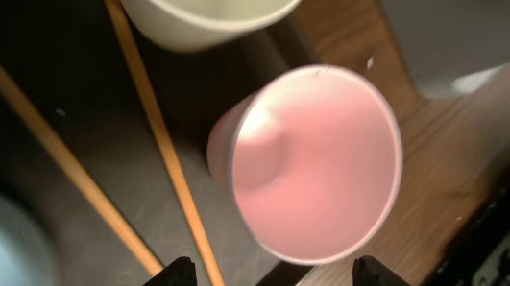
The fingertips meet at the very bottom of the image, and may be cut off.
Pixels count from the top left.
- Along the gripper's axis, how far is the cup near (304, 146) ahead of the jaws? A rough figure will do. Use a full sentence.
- The fingertips would draw level with the cup near (304, 146) after a forward move of 10 cm.
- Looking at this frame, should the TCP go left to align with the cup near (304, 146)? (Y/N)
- N.
